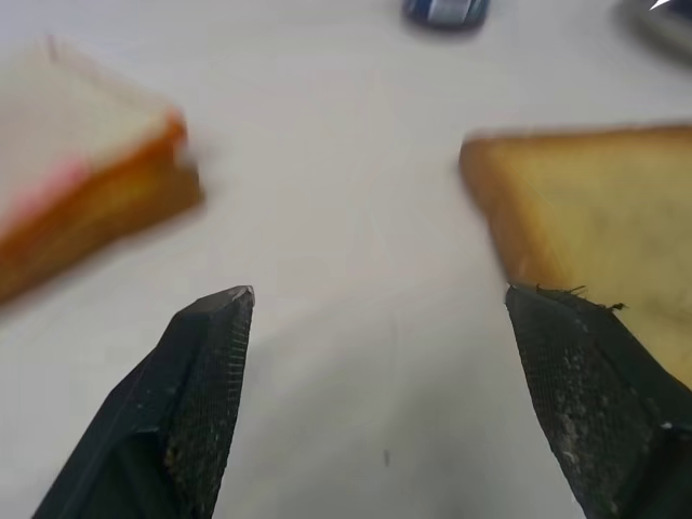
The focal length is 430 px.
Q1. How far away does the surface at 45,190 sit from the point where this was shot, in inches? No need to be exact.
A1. 6

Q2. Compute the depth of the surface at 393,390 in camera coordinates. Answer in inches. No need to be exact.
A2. 5

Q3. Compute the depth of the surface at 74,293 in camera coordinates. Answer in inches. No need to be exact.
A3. 6

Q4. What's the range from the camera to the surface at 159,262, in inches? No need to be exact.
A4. 7

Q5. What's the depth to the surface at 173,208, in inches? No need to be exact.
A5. 7

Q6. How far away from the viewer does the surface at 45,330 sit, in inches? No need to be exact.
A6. 6

